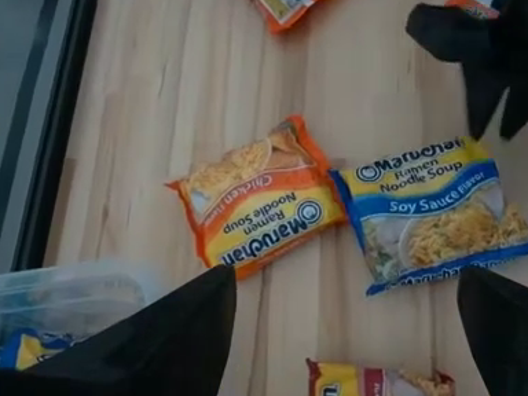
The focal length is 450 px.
Query: Report the distance the orange chicken packet at (255, 213) lies ahead of the fingertips along the gripper's heading. Measure in inches.
Result: 10.4 inches
Query: Q: lateral offset of the orange chicken packet at (255, 213) from the end effector's fingertips. Measure in inches.
Result: left: 2.5 inches
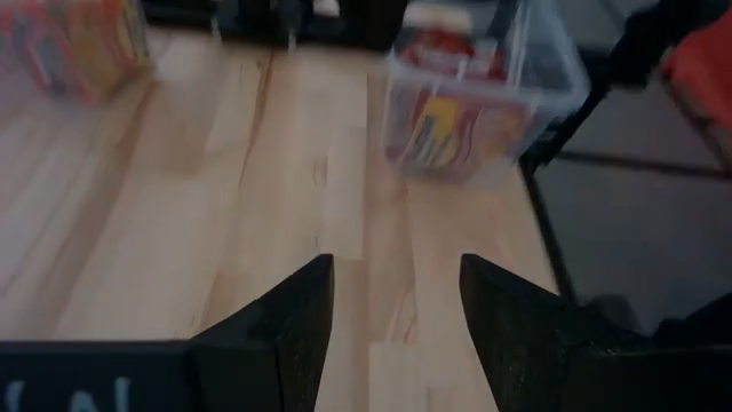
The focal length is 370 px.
Query: Report the distance the red bin at (475, 96) lies ahead of the fingertips along the gripper's heading. Measure in inches.
Result: 9.6 inches
Query: Q: lateral offset of the red bin at (475, 96) from the end effector's fingertips. Measure in inches.
Result: right: 3.3 inches
